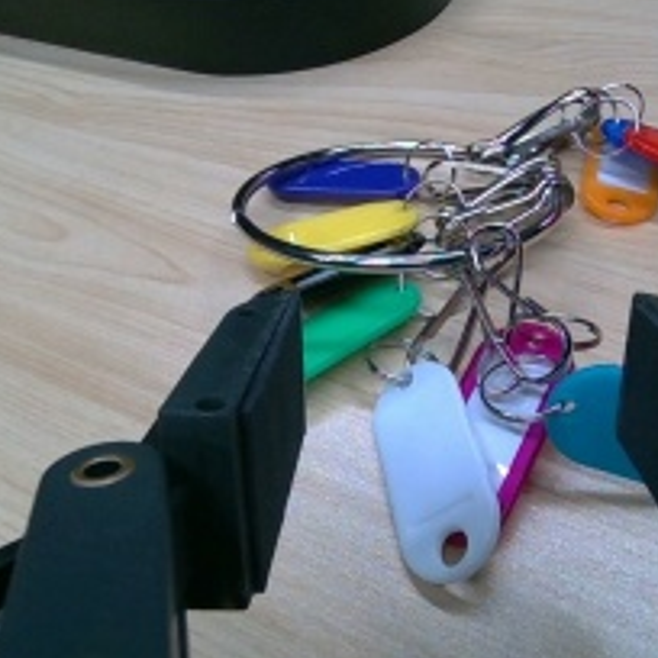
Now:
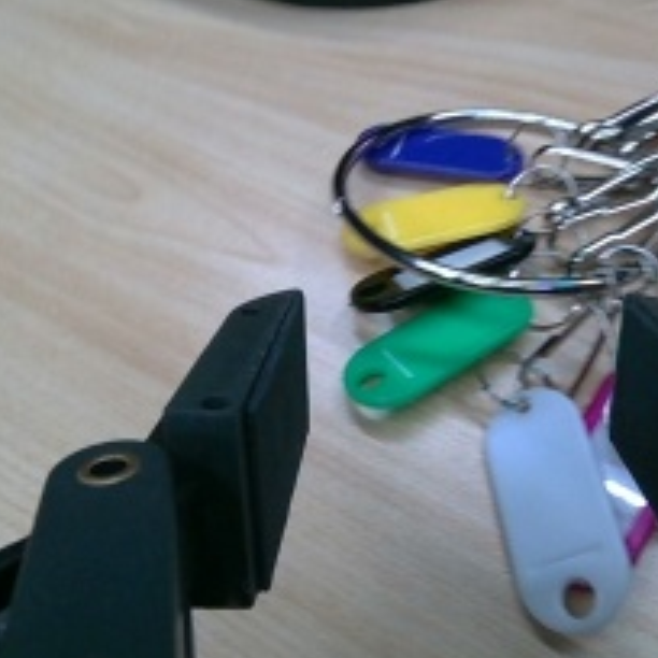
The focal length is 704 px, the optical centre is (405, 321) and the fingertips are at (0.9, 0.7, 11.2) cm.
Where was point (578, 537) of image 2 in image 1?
[454, 491]
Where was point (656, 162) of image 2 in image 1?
[534, 166]
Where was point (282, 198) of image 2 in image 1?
[197, 228]
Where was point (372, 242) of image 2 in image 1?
[284, 253]
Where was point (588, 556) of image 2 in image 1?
[461, 506]
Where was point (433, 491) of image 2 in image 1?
[321, 467]
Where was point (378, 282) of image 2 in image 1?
[279, 289]
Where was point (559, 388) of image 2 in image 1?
[440, 362]
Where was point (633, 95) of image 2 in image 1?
[518, 117]
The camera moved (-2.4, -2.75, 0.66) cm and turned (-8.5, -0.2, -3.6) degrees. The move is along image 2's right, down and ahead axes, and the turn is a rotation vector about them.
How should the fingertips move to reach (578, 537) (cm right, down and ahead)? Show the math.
In image 1: (454, 491)
Lens distortion: small
Corrected for the turn = (454, 491) rotated by (8.5, 0.2, 3.6) degrees = (448, 386)
Parallax in y = 386 - 537 = -151 px
Pixels from centre = 386 - 321 = 65 px
Depth = (focal length * move down - pixels from centre * move ahead) / parallax = (704 * (-2.75) - 65 * 0.66) / (-151) = (-1936 - 42.9) / (-151) = -1978.9 / (-151) = 13.1 cm
Right of the camera = (x - centre x) * depth / focal length = (578 - 405) * 13.1 / 704 = 3.2 cm
Down from the camera = (y - centre y) * depth / focal length = (537 - 321) * 13.1 / 704 = 4.0 cm
From the fingertips = (right, down, depth) - fingertips = (3.2, 4.0, 13.1) - (0.9, 0.7, 11.2) = (2.3, 3.3, 1.9) cm
Between the fingers? no
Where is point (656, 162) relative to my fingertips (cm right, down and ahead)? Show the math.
In image 1: (534, 166)
Lens distortion: small
Corrected for the turn = (534, 166) rotated by (8.5, 0.2, 3.6) degrees = (556, 61)
Parallax in y = 61 - 162 = -101 px
Pixels from centre = 61 - 321 = -260 px
Depth = (focal length * move down - pixels from centre * move ahead) / parallax = (704 * (-2.75) - (-260) * 0.66) / (-101) = (-1936 - (-171.6)) / (-101) = -1764.4 / (-101) = 17.5 cm
Right of the camera = (x - centre x) * depth / focal length = (656 - 405) * 17.5 / 704 = 6.2 cm
Down from the camera = (y - centre y) * depth / focal length = (162 - 321) * 17.5 / 704 = -4.0 cm
From the fingertips = (right, down, depth) - fingertips = (6.2, -4.0, 17.5) - (0.9, 0.7, 11.2) = (5.3, -4.7, 6.3) cm
Between the fingers? no
